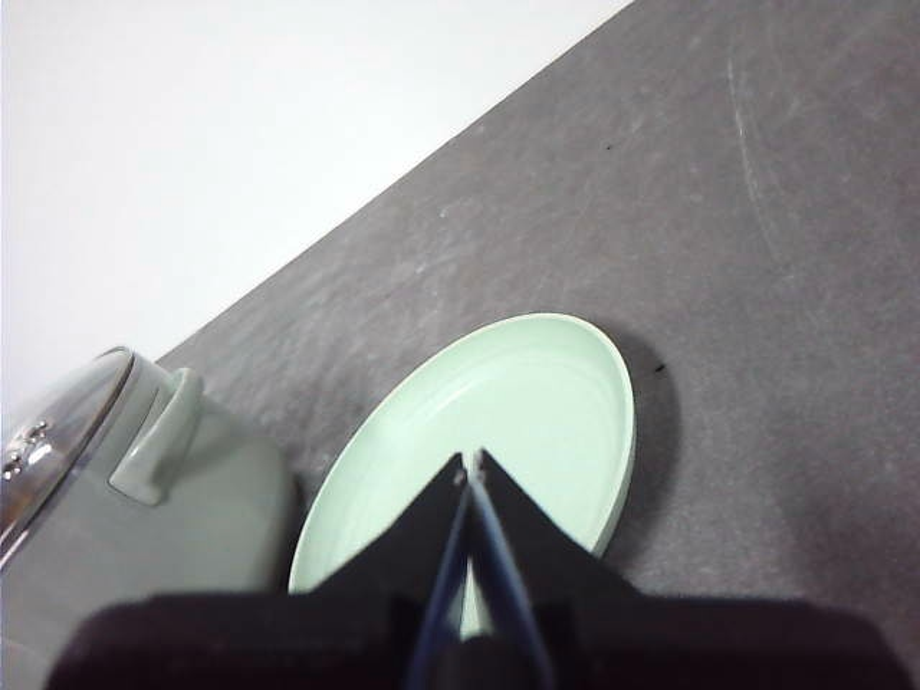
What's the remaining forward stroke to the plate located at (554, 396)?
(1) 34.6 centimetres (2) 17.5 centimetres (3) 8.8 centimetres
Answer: (2)
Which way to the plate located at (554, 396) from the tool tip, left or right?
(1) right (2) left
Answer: (1)
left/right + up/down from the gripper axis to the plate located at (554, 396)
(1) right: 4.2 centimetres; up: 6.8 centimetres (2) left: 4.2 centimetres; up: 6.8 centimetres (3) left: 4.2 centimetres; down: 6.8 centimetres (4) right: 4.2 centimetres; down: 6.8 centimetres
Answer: (4)
